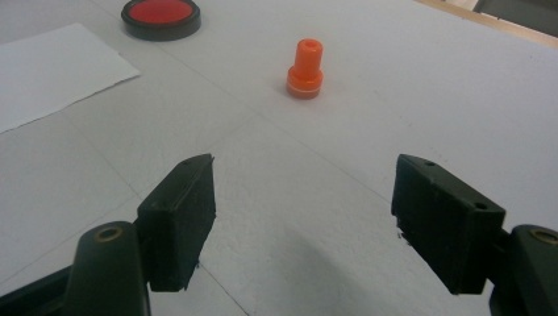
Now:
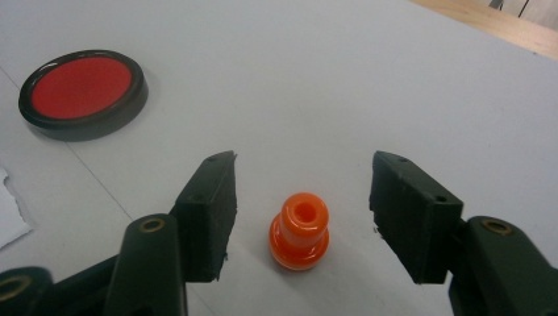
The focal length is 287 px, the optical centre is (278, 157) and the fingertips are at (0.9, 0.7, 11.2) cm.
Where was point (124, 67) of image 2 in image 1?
[188, 5]
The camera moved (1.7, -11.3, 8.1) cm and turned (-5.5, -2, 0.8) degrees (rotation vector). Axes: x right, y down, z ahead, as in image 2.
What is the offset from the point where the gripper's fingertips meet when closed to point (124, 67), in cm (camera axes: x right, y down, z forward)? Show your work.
Same point in image 1: (188, 5)
Lens distortion: small
Corrected for the turn = (188, 5) rotated by (5.5, 2, -0.8) degrees = (192, -29)
Disparity in y = -29 - 67 = -96 px
Pixels from centre = -29 - 157 = -186 px
Depth = (focal length · move down - pixels from centre · move ahead) / disparity = (287 · (-11.3) - (-186) · 8.1) / (-96) = (-3243.1 - (-1506.6)) / (-96) = -1736.5 / (-96) = 18.1 cm
Right of the camera = (x - centre x) · depth / focal length = (124 - 278) · 18.1 / 287 = -9.7 cm
Down from the camera = (y - centre y) · depth / focal length = (67 - 157) · 18.1 / 287 = -5.7 cm
From the fingertips = (right, down, depth) - fingertips = (-9.7, -5.7, 18.1) - (0.9, 0.7, 11.2) = (-10.6, -6.4, 6.9) cm
Between the fingers? no
